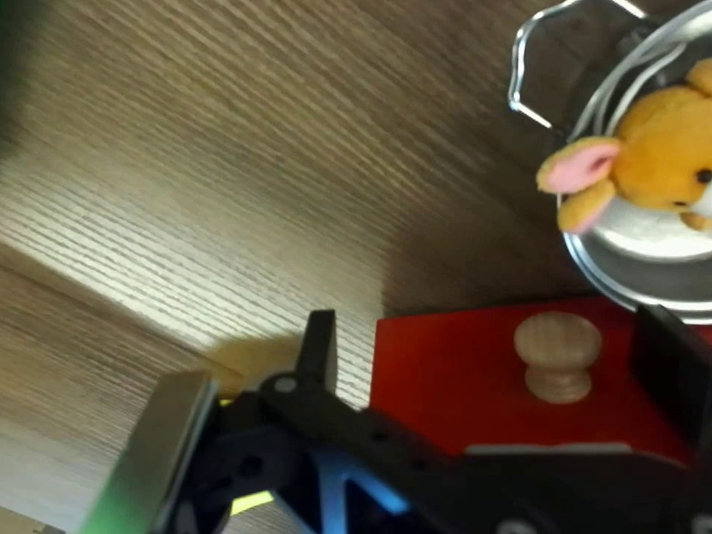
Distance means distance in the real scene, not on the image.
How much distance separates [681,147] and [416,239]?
0.09 m

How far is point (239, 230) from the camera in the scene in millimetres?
201

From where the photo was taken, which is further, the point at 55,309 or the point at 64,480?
the point at 64,480

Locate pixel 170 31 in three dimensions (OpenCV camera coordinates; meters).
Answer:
(-0.055, -0.071, 0.168)

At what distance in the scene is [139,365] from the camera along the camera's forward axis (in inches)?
9.45

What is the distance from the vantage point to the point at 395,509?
0.08 meters

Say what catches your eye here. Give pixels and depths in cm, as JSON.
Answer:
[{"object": "plush toy", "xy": [684, 147], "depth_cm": 12.5}]

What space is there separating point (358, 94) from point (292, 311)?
8.9 centimetres

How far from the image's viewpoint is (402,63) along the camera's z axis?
0.537ft

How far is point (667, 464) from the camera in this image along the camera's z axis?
0.292ft

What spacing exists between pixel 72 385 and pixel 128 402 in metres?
0.03

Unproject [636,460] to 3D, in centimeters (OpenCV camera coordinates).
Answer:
(4.8, 3.3, 9.0)

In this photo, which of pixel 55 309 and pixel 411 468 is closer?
pixel 411 468

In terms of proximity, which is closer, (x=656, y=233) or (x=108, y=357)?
(x=656, y=233)

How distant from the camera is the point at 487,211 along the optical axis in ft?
0.60

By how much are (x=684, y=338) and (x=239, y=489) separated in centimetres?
11.1

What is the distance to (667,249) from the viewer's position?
0.545 ft

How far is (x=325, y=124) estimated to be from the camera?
0.580ft
